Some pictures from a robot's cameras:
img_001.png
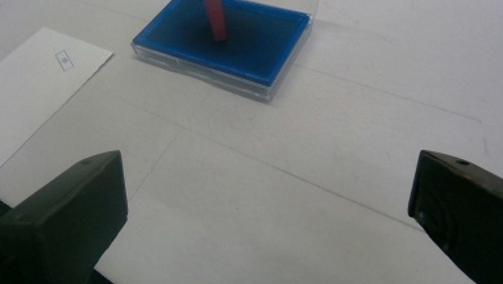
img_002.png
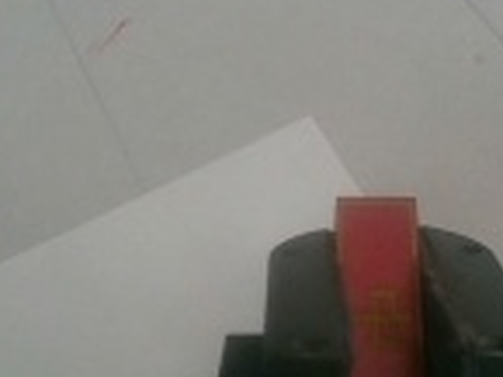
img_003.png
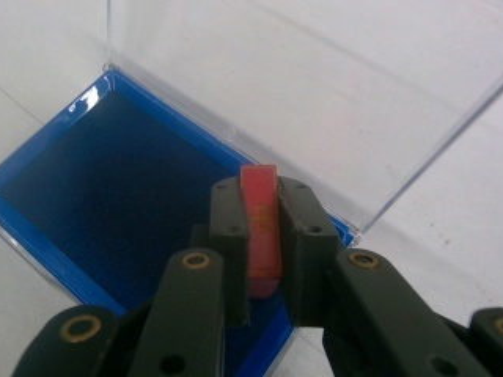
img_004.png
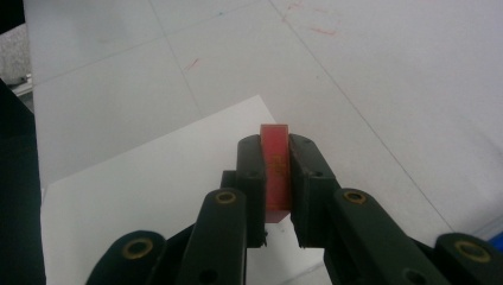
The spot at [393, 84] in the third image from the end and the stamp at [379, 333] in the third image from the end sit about 0.096 meters from each other.
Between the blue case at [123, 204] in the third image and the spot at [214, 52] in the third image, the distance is 0.102 meters.
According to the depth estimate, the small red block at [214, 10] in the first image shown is 0.219 meters from the camera.
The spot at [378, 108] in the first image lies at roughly 0.212 meters from the camera.
